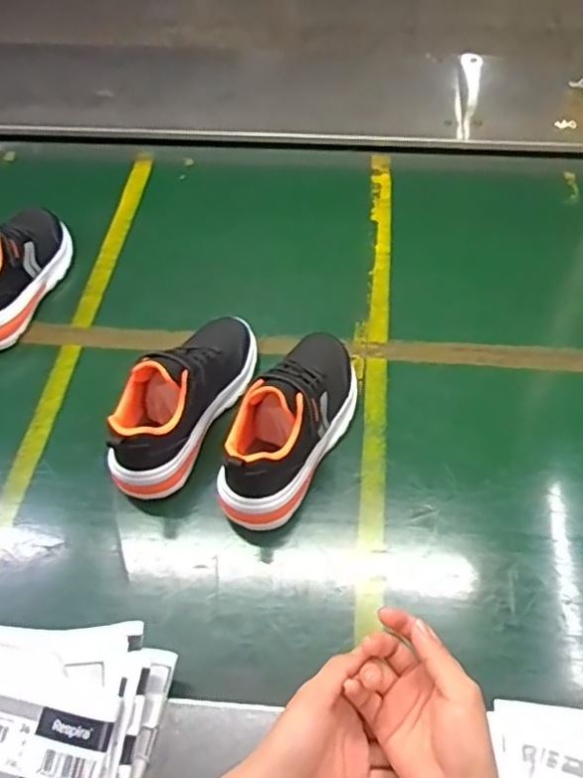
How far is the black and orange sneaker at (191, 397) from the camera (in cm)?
62.5
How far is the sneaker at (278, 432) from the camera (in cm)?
60.9
